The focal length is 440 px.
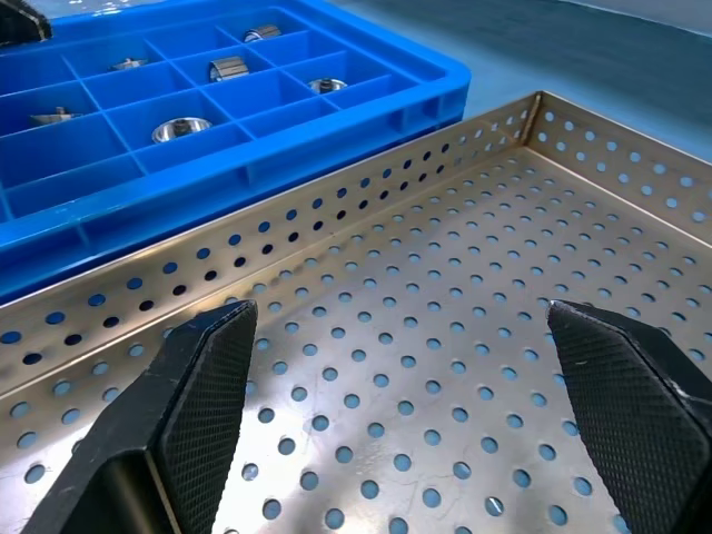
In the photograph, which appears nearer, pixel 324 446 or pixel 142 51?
pixel 324 446

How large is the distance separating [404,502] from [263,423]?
5.7 cm

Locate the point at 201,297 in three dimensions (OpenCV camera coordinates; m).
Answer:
(-0.068, 0.013, 0.203)

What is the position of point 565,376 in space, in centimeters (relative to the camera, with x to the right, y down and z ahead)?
(4.6, 2.3, 9.2)

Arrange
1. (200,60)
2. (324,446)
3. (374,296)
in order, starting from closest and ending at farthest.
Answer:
(324,446), (374,296), (200,60)

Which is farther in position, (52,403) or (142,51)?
(142,51)

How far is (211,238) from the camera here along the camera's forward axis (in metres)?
0.19

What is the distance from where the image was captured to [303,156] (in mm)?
209

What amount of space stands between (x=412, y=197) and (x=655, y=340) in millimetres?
197

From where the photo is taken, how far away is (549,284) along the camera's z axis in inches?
8.47

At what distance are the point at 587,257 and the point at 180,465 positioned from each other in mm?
227

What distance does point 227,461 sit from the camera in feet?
0.26

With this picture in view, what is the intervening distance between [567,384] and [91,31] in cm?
37.1

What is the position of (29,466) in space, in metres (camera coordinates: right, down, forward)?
(-0.109, 0.067, 0.149)

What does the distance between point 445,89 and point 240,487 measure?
215 millimetres

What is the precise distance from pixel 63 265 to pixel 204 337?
121 mm

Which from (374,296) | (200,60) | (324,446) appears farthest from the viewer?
(200,60)

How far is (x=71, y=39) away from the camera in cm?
30.4

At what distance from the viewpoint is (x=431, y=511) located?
0.14 meters

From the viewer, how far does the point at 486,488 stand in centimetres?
14.9

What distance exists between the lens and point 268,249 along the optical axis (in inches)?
8.46

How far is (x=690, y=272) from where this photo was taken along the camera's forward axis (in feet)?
0.73

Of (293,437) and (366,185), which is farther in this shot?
(366,185)
